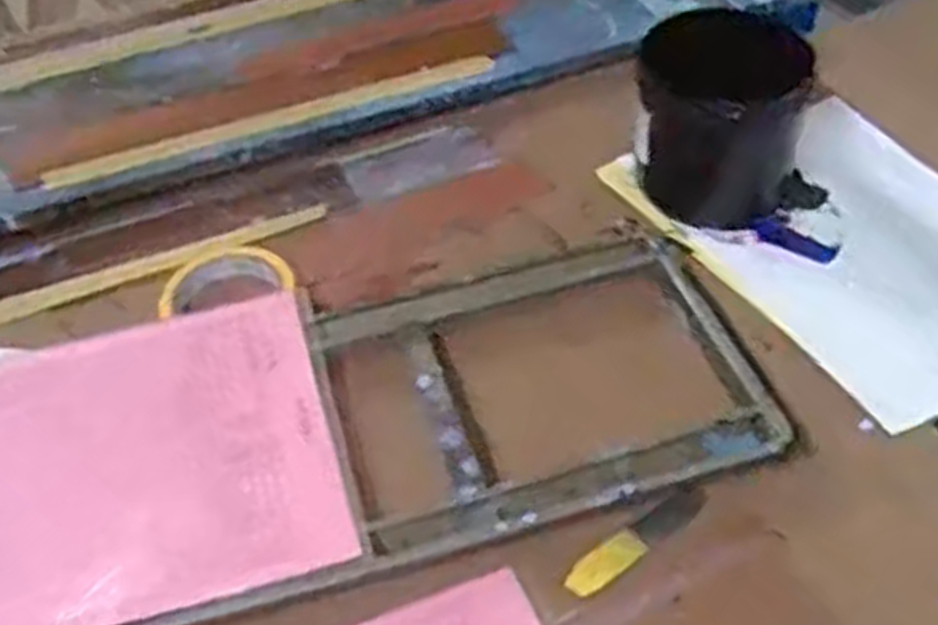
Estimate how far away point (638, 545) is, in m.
0.64
